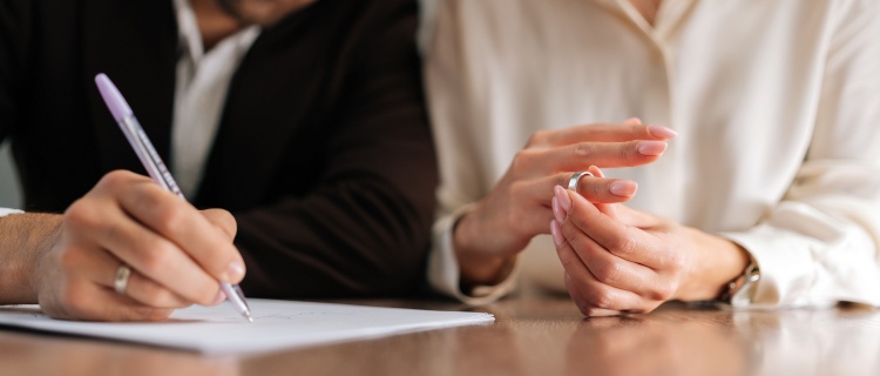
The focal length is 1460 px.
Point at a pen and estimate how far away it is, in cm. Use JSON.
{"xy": [154, 165], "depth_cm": 68.3}
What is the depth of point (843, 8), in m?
0.98
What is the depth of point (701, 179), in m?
1.02
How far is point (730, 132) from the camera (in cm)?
100.1
